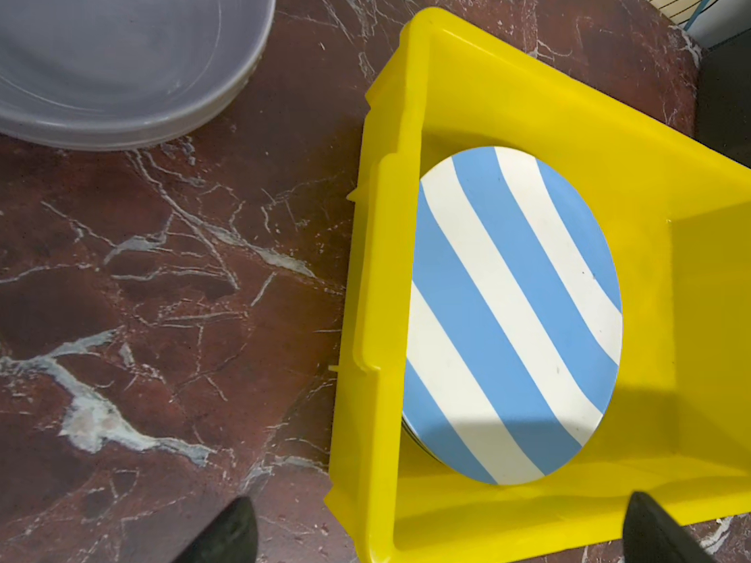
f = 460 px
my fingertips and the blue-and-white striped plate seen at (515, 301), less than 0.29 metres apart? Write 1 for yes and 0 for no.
1
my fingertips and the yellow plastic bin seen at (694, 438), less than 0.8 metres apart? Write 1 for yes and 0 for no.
1
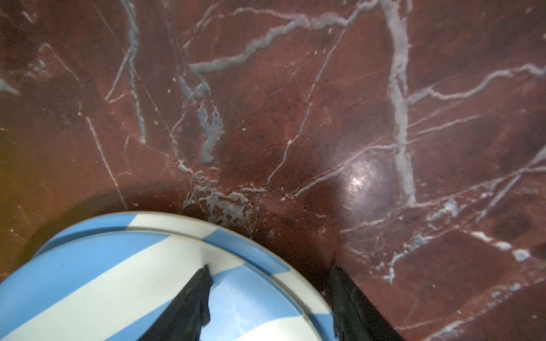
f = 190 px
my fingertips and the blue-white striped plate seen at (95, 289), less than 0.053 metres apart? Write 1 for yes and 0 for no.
0
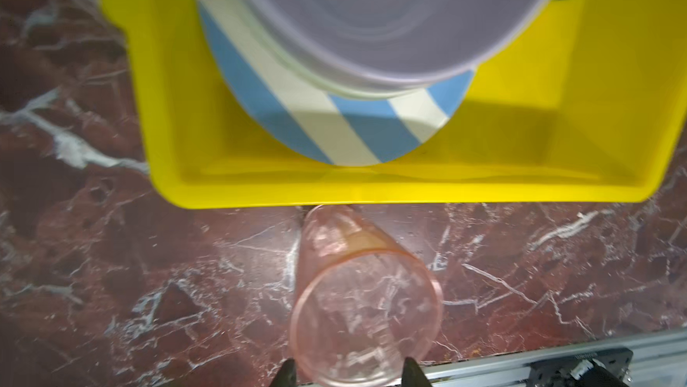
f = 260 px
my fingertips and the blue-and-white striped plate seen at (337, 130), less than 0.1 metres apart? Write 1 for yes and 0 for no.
0
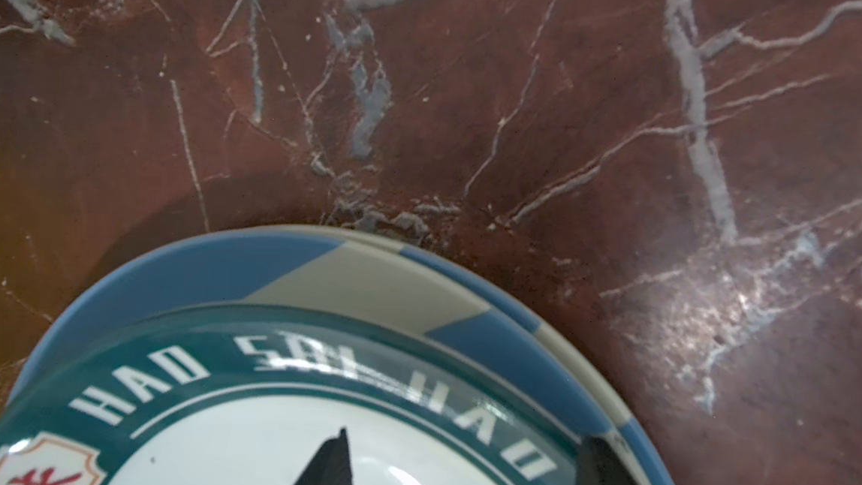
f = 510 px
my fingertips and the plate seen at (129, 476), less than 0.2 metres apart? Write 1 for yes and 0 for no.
1
